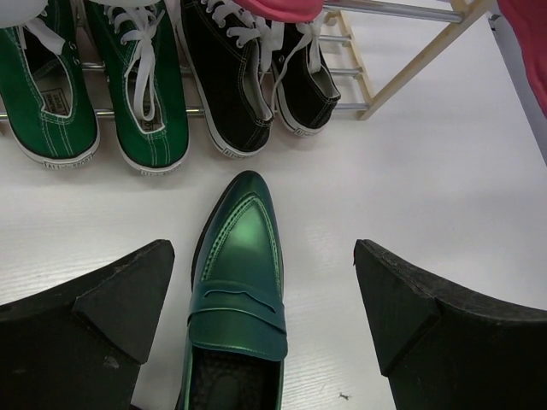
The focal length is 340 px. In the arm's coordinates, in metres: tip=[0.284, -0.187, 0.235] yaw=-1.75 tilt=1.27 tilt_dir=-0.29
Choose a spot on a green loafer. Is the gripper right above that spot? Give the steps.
Green loafer: at (238, 283)
Going straight down, the gripper lands at: (206, 289)
Offset right in the image: about 0.026 m
Offset up in the image: about 0.006 m
Image right, in the arm's axes = (cos(yaw), sin(yaw)) = (cos(-1.75), sin(-1.75)) = (-0.178, -0.984)
Image up, in the arm's axes = (-sin(yaw), cos(yaw)) = (0.984, -0.178)
Move = offset right * image right + offset up * image up = 0.026 * (-0.178, -0.984) + 0.006 * (0.984, -0.178) = (0.001, -0.027) m
Target = tip + move = (0.284, -0.187) + (0.001, -0.027) = (0.285, -0.214) m
Length of the move = sqrt(0.001^2 + (-0.027)^2) = 0.027 m
Lined up (within 0.02 m)? 0.027 >= 0.02, so no
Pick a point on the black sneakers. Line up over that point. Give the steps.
Black sneakers: at (232, 77)
Going straight down, the gripper lands at: (206, 289)
Offset right in the image: about 0.007 m
Offset up in the image: about 0.209 m
Image right, in the arm's axes = (cos(yaw), sin(yaw)) = (cos(-1.75), sin(-1.75)) = (-0.178, -0.984)
Image up, in the arm's axes = (-sin(yaw), cos(yaw)) = (0.984, -0.178)
Move = offset right * image right + offset up * image up = 0.007 * (-0.178, -0.984) + 0.209 * (0.984, -0.178) = (0.204, -0.044) m
Target = tip + move = (0.284, -0.187) + (0.204, -0.044) = (0.488, -0.231) m
Length of the move = sqrt(0.204^2 + (-0.044)^2) = 0.209 m
Lined up before the move (within 0.02 m)? 0.209 >= 0.02, so no
